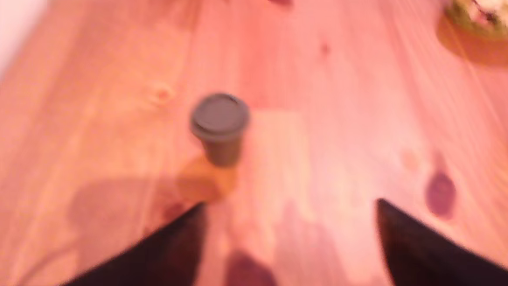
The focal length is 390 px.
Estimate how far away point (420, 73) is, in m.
0.315
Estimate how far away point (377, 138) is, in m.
0.271
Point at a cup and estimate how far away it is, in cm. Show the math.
Location: (221, 116)
Opposite edges: (209, 160), (226, 94)
Span in pixels = √((226 − 209)² + (160 − 94)²) = 68 px
Real span ≈ 4.3 cm
Distance from the camera = focal length × real span / span in pixels = 390 × 4.3 / 68 = 24.7 cm
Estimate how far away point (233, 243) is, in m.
0.220
